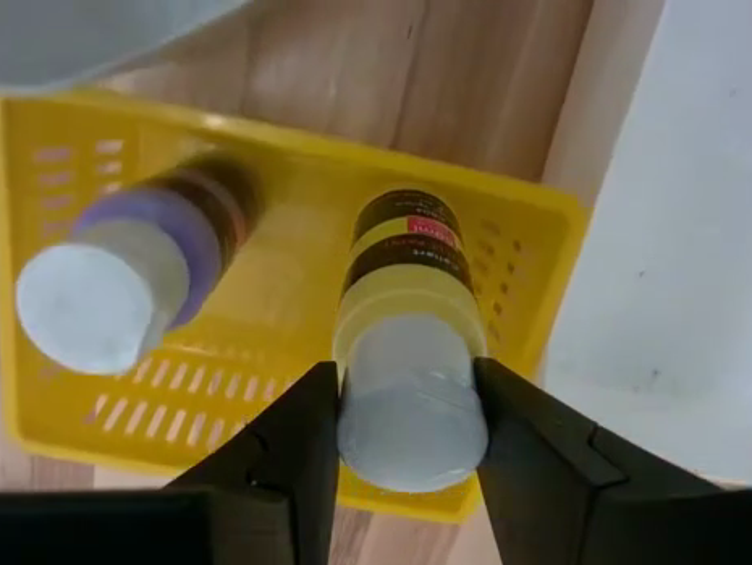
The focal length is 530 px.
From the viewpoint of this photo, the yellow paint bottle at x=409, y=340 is 9.7cm away.
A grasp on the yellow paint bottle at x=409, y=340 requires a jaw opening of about 3.0cm.
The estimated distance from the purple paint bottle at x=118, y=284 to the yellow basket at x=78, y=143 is 8.4cm.
